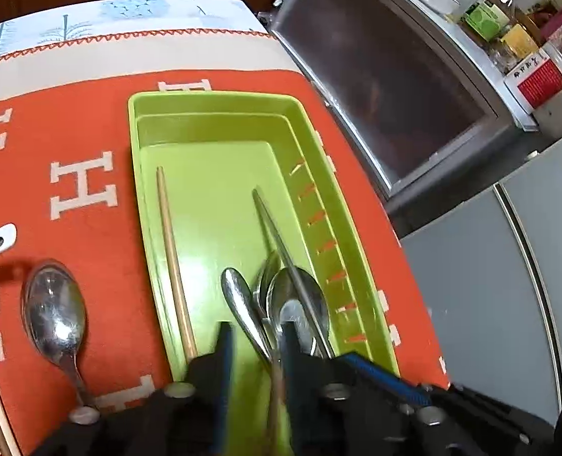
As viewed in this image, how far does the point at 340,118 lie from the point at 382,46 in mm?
199

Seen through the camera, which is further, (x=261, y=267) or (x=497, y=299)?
(x=497, y=299)

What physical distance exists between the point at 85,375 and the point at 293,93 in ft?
0.962

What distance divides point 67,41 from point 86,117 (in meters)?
0.123

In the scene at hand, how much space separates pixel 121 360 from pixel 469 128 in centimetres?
58.9

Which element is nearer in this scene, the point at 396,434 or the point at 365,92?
the point at 396,434

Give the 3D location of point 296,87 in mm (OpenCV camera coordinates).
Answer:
(19, -146, 298)

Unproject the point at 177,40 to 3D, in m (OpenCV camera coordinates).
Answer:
(-0.101, -0.198, 0.266)

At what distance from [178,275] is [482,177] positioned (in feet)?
1.897

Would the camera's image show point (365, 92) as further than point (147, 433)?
Yes

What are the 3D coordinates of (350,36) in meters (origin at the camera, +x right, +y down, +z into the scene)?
(0.164, -0.430, 0.587)

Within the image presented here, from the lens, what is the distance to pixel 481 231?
503 mm

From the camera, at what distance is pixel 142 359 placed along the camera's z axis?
0.148 metres

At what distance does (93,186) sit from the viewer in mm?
176

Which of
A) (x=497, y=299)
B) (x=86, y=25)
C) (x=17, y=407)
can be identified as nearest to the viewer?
(x=17, y=407)

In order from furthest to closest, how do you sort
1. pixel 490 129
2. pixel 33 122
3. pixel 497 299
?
pixel 497 299 → pixel 490 129 → pixel 33 122

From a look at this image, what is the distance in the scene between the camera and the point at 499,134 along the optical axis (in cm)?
41.5

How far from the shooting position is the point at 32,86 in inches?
7.17

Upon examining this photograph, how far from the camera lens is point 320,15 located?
62.3cm

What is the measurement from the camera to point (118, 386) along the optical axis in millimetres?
136

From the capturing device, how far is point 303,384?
0.086 m

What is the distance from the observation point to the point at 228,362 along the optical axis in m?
0.094

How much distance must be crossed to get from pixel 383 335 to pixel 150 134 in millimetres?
194
